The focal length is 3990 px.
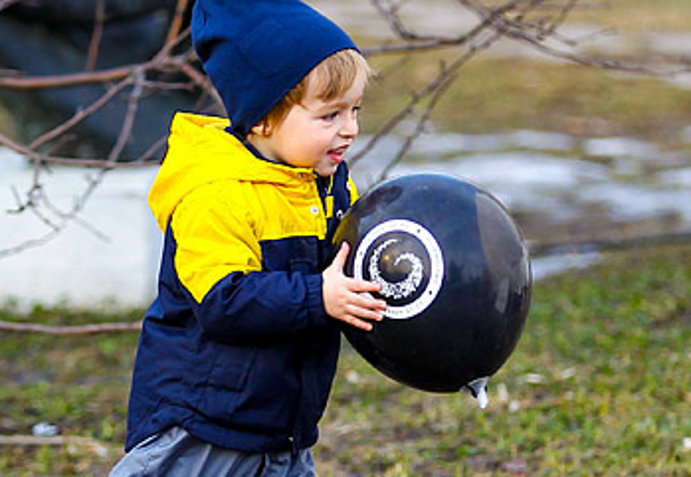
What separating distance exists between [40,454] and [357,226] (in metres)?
5.08

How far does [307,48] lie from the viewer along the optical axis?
7495mm

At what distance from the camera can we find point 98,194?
1681 centimetres

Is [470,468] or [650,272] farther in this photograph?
[650,272]

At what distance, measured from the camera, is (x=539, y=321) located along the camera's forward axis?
598 inches

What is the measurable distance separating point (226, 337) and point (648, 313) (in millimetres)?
7872

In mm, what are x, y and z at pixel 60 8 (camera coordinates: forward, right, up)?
(16378, -1169, 941)

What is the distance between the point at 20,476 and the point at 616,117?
13.5 meters

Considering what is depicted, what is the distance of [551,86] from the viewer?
27.5 metres

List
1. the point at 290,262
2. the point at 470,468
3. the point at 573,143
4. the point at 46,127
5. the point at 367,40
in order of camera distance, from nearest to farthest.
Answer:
the point at 290,262, the point at 470,468, the point at 46,127, the point at 573,143, the point at 367,40

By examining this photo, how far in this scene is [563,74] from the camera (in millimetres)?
28508

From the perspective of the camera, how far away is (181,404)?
7.82 metres

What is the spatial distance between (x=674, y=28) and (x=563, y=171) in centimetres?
1050

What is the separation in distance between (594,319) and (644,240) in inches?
113

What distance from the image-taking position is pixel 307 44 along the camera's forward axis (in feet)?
24.6

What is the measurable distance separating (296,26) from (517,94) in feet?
63.3

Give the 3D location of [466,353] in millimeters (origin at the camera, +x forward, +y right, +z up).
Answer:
(7437, 225, -214)

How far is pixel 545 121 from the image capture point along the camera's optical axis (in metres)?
24.8

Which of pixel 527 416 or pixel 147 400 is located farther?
pixel 527 416

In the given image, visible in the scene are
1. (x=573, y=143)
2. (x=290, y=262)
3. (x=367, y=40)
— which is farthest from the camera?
(x=367, y=40)

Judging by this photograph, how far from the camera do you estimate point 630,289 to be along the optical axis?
1617 cm

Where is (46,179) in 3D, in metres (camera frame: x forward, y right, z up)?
(17.02, -1.27, 0.25)

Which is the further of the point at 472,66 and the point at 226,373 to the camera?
the point at 472,66
